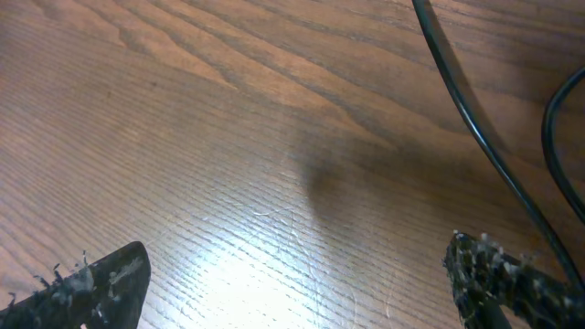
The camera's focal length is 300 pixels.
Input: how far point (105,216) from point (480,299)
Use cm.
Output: 21.5 cm
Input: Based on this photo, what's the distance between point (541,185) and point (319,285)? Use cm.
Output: 12.2 cm
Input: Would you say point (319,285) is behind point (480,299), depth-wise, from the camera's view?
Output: Yes
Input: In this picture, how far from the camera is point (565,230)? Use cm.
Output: 13.8 cm
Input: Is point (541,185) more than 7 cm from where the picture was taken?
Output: Yes
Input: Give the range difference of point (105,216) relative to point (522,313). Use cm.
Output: 13.7 cm
